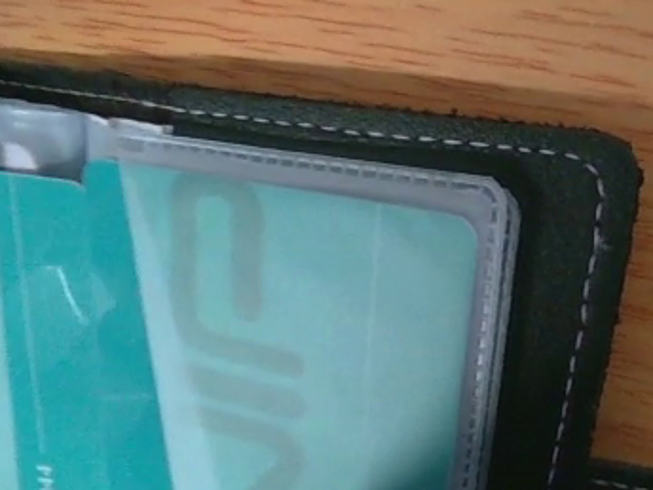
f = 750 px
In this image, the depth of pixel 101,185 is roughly 10.3 cm.
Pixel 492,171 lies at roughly 8.5 cm from the camera.
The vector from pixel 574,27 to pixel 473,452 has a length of 5.1 cm.
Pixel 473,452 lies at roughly 8.9 cm from the camera.
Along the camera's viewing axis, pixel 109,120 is 10.5 cm out.
